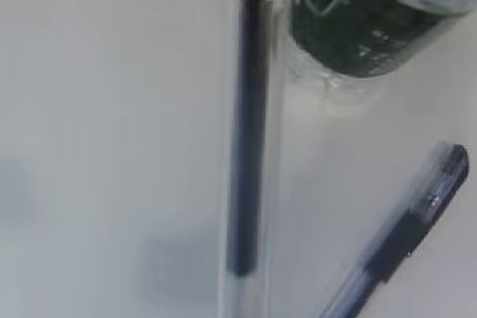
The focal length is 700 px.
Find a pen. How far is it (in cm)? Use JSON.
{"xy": [403, 233], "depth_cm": 28.1}
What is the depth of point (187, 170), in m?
0.27
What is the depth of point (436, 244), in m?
0.29
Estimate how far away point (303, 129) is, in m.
0.28
